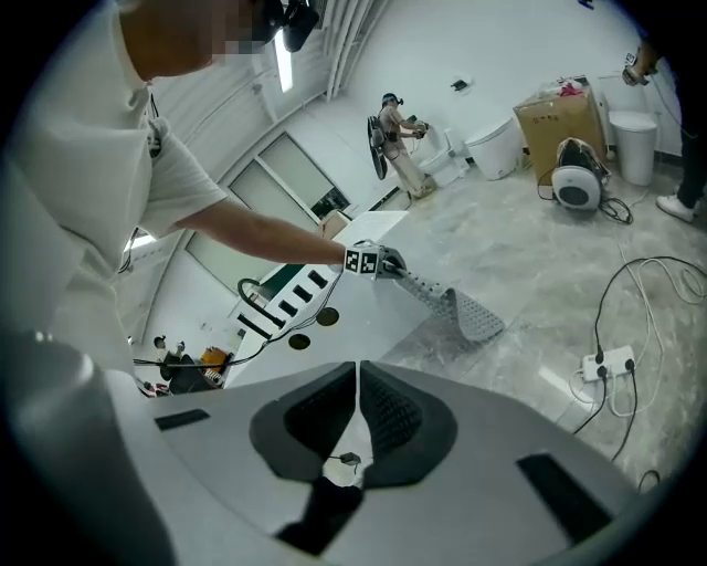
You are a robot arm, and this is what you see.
What is the direct line distance between the tub at (328,316) and the surface at (410,313)? Answer in metres. Roughly is fine.
=> 0.4 m
What distance is the surface at (500,312) from the camera at? Answer in metres. Roughly is fine.
=> 0.6 m
Compute the depth of the tub at (328,316) in camera coordinates. Answer in metres. Roughly is fine.
=> 0.8 m
Give me the depth of the surface at (429,195). Answer in metres. Roughly is fine.
=> 2.2 m
How far back from the lens is the surface at (410,313)? Answer in metres. Roughly is fine.
=> 0.9 m
Say the depth of the surface at (288,148). Answer in metres. Roughly is fine.
=> 2.8 m
At what distance from the camera does the surface at (220,270) appear? Answer in metres. Roughly is fine.
=> 3.3 m
Quick one: depth of the surface at (318,160)? Answer in metres. Roughly is fine.
=> 3.0 m
